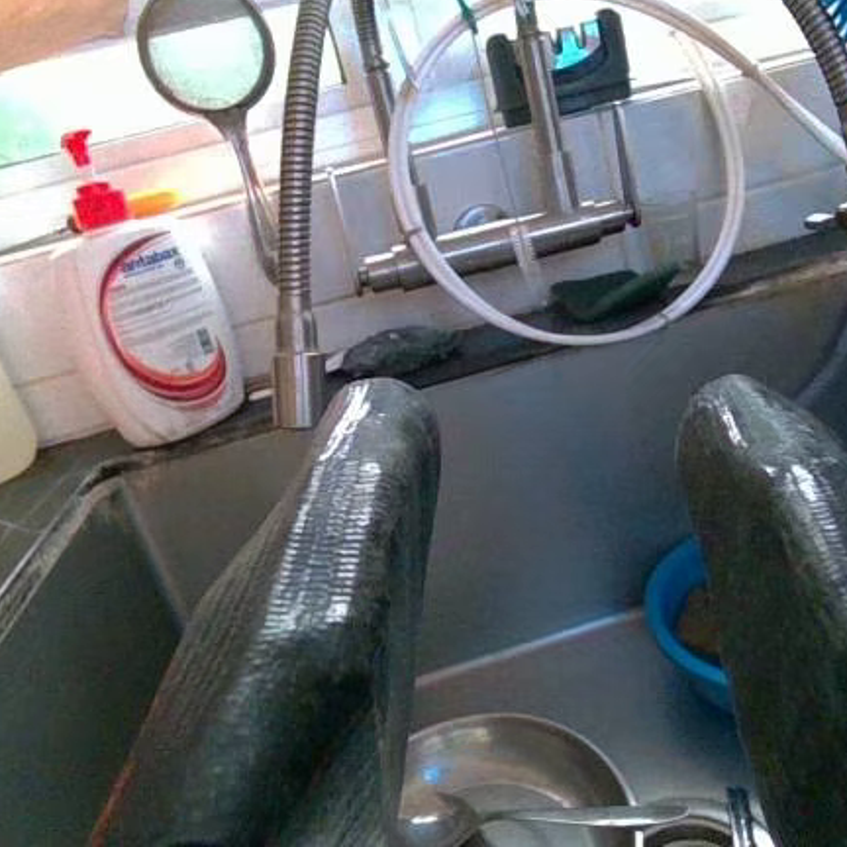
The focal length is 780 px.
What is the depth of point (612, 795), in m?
0.420
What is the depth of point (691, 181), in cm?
53.6
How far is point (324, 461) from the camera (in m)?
0.074
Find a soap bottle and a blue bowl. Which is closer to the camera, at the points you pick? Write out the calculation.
Soap bottle: at (153, 338), depth ~ 46.4 cm
Blue bowl: at (681, 571), depth ~ 52.9 cm
Depths: 46.4 < 52.9
Closer to the camera: soap bottle
